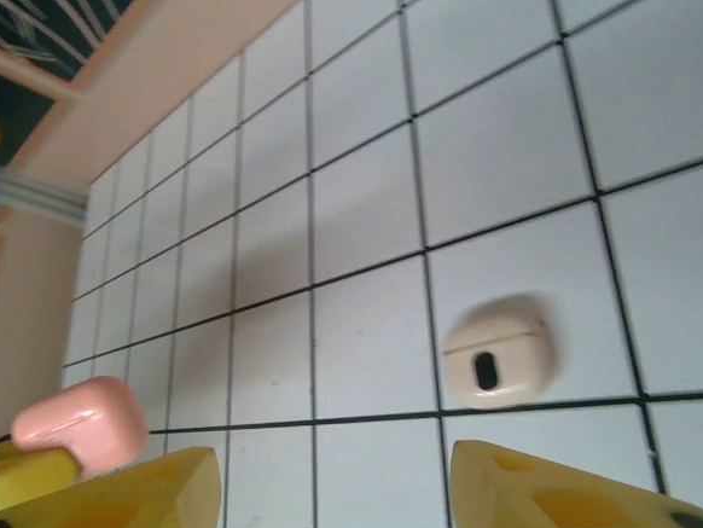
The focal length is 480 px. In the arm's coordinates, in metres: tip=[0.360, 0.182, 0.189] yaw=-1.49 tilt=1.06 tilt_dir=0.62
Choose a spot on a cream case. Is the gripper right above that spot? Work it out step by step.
Cream case: at (494, 354)
Going straight down, the gripper lands at: (600, 472)
Error right in the image ≈ -0.029 m
Error up in the image ≈ 0.054 m
Image right, in the arm's axes = (cos(yaw), sin(yaw)) = (cos(-1.49), sin(-1.49)) = (0.081, -0.997)
Image up, in the arm's axes = (-sin(yaw), cos(yaw)) = (0.997, 0.081)
Move = error right × image right + error up × image up = -0.029 × (0.081, -0.997) + 0.054 × (0.997, 0.081) = (0.051, 0.033) m
New position = tip + move = (0.360, 0.182) + (0.051, 0.033) = (0.411, 0.215) m
Length of the move = √(0.051² + 0.033²) = 0.061 m
Lined up (within 0.02 m)? 0.061 ≥ 0.02, so no
